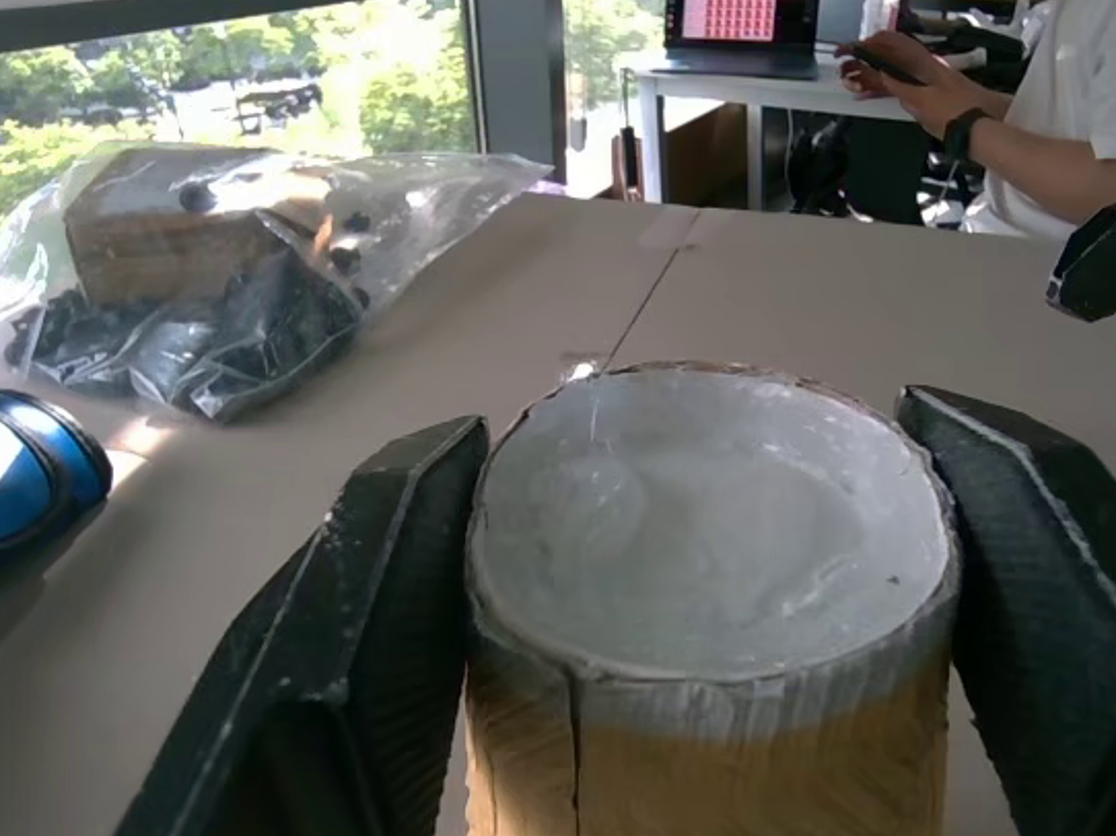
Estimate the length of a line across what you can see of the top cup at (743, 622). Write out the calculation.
Real span ≈ 4.4 cm
Endpoints: (474, 622), (952, 622)
Span in pixels = 952 − 474 = 478 px
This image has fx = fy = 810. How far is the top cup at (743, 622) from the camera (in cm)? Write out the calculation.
Distance = focal length × real span / span in pixels = 810 × 4.4 / 478 = 7.5 cm
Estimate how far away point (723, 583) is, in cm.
7.8
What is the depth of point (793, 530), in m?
0.083
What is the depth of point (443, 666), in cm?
7.7
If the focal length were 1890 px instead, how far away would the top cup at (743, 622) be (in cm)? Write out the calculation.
Distance = focal length × real span / span in pixels = 1890 × 4.4 / 478 = 17.4 cm
